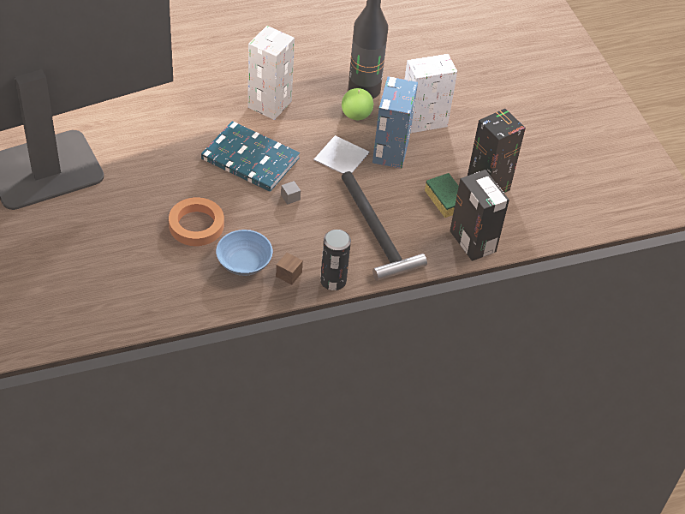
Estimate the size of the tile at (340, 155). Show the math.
Actual size ≈ 8.6 cm
Edge pixels: (324, 147), (358, 164)
Apparent size = √((358 - 324)² + (164 - 147)²) = 38 px
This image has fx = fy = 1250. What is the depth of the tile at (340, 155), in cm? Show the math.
Distance from the camera = focal length × actual size / apparent size = 1250 × 8.6 / 38 = 282.9 cm
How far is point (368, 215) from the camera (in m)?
2.60
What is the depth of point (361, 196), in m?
2.63
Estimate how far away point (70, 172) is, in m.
2.64
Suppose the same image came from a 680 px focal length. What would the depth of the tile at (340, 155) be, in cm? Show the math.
Distance from the camera = focal length × actual size / apparent size = 680 × 8.6 / 38 = 153.9 cm
